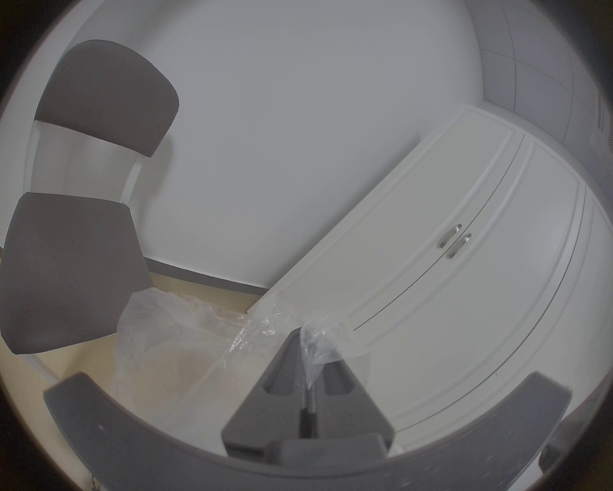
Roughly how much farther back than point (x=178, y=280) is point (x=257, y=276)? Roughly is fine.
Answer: Around 29cm.
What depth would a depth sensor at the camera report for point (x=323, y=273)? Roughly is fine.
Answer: Around 69cm.
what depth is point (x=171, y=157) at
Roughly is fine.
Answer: Around 43cm.
